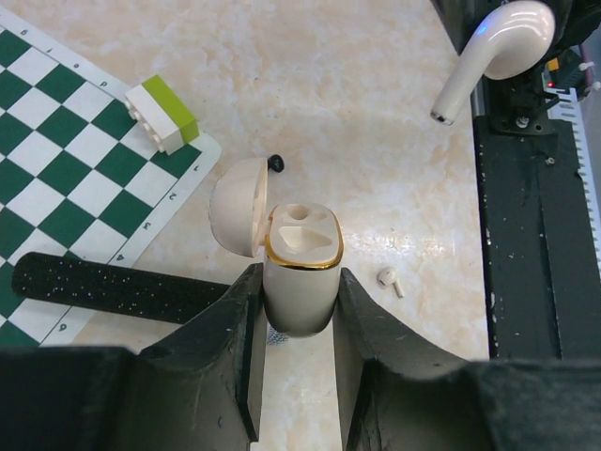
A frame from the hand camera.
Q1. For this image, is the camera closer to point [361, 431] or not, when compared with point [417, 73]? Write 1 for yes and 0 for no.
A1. 1

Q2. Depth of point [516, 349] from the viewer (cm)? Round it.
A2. Around 38 centimeters.

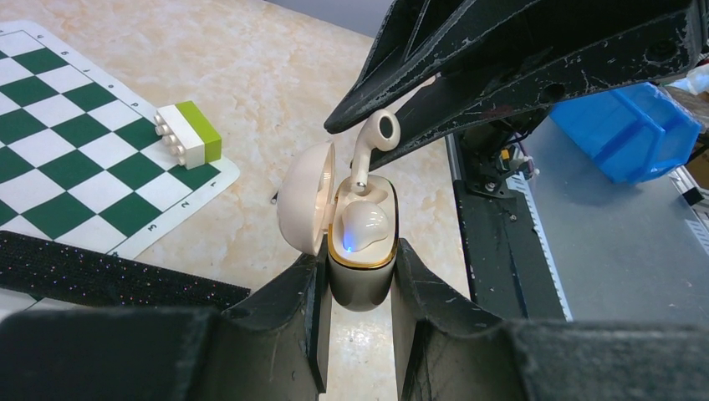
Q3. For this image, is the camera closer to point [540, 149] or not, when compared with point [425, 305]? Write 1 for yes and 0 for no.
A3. 0

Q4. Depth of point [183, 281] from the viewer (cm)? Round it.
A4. Around 27 centimeters.

